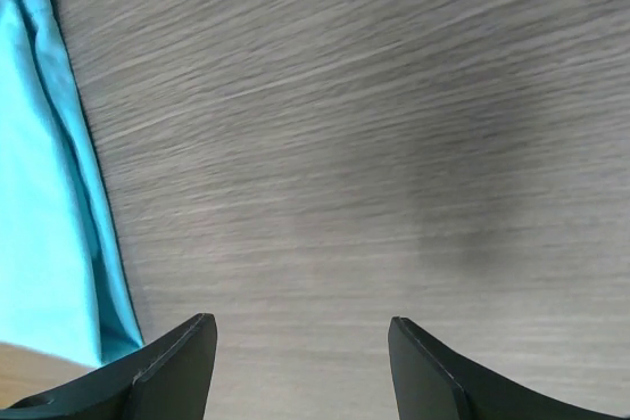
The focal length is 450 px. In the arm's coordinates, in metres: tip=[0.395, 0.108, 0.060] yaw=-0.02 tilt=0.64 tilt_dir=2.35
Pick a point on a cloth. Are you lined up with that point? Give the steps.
Cloth: pixel (34, 274)
Spot straight below the gripper: (355, 271)
Offset right in the picture ≈ -0.192 m
Offset up in the picture ≈ -0.035 m
Picture right, in the arm's axes = (cos(yaw), sin(yaw)) = (cos(-0.02), sin(-0.02)) = (1.000, -0.020)
Picture up, in the arm's axes = (-sin(yaw), cos(yaw)) = (0.020, 1.000)
Move = offset right × picture right + offset up × picture up = -0.192 × (1.000, -0.020) + (-0.035) × (0.020, 1.000) = (-0.193, -0.031) m
New position = tip + move = (0.395, 0.108) + (-0.193, -0.031) = (0.202, 0.077) m
Length of the move = √((-0.193)² + (-0.031)²) = 0.195 m
Lined up (within 0.02 m)? 0.195 ≥ 0.02, so no
